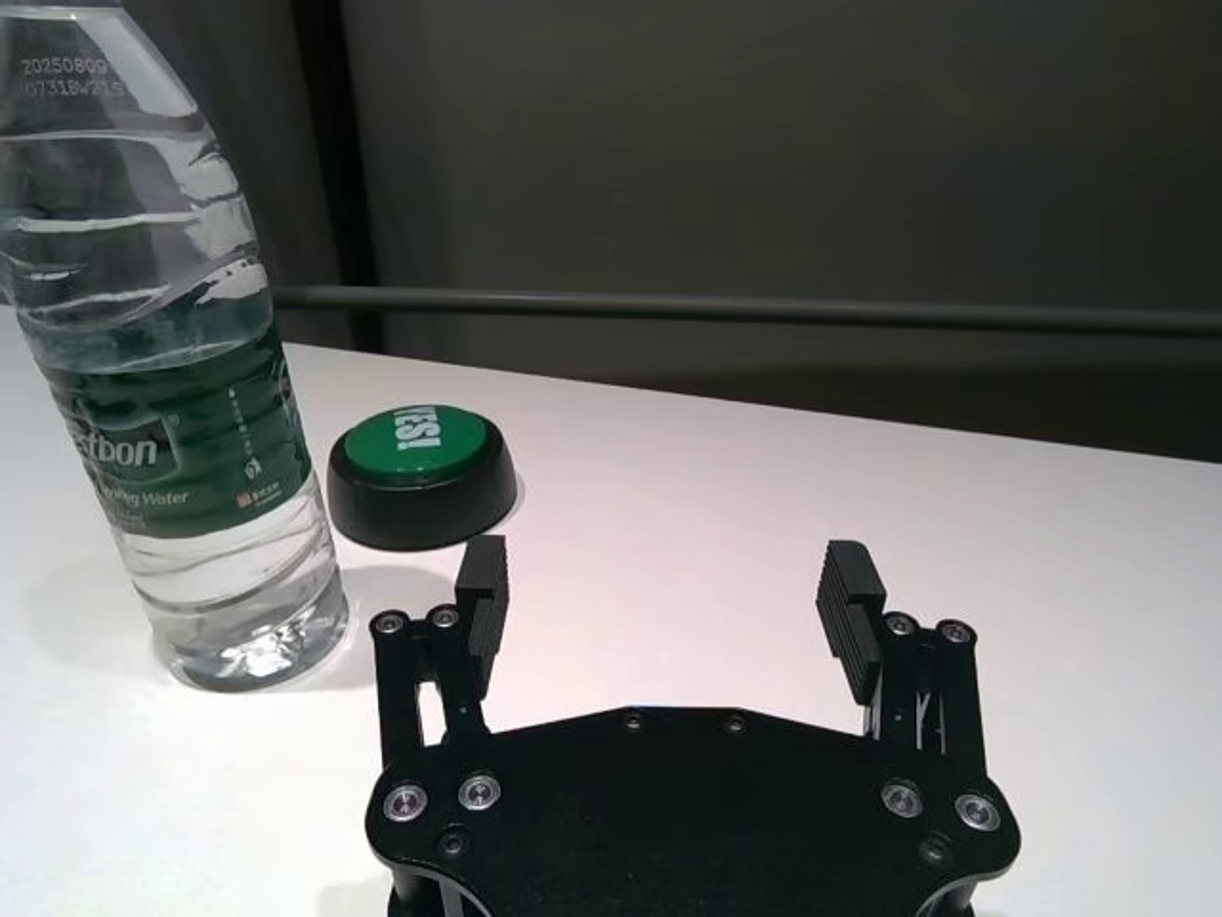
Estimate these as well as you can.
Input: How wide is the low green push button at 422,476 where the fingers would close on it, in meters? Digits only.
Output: 0.082
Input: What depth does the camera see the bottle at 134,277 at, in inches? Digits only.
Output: 7.3
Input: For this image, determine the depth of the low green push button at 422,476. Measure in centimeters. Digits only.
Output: 32.2
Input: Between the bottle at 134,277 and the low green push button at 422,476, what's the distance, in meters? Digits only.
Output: 0.151
